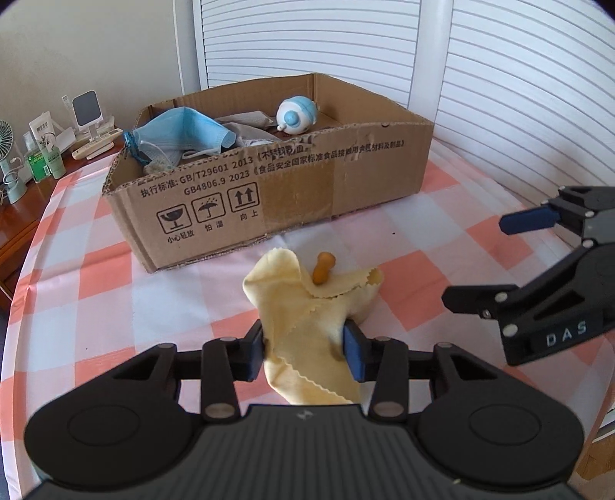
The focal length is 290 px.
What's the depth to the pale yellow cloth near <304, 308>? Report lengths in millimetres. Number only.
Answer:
146
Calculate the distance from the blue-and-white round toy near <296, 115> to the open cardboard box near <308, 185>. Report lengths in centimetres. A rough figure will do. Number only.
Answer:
15
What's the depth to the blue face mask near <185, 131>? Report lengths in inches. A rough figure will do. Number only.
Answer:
11
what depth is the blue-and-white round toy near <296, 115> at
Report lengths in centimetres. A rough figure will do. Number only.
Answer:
30
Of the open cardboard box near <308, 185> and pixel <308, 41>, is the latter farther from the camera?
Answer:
yes
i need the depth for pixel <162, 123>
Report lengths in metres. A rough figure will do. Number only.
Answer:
0.24
